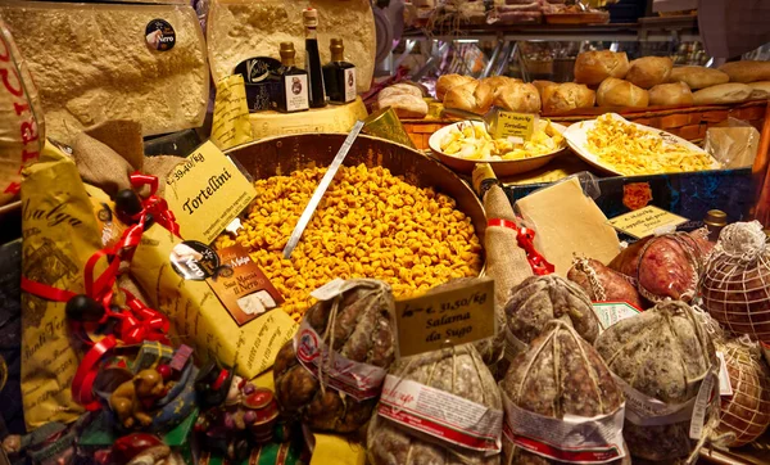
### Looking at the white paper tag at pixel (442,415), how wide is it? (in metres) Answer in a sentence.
I'd estimate 0.04m.

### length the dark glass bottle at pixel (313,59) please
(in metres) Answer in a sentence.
That's around 0.19m.

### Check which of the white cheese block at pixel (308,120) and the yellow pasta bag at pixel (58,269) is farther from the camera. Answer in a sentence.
It's the white cheese block.

